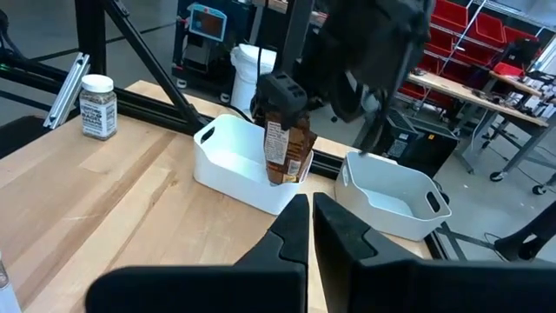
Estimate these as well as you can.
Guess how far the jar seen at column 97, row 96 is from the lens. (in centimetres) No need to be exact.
Around 46 centimetres.

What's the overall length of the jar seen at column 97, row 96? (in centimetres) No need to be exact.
Around 11 centimetres.

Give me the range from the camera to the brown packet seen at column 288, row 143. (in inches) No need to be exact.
Around 17 inches.

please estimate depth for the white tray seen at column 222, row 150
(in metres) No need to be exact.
Around 0.57 metres.

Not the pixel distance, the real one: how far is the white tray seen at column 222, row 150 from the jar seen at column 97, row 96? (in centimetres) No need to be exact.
Around 23 centimetres.

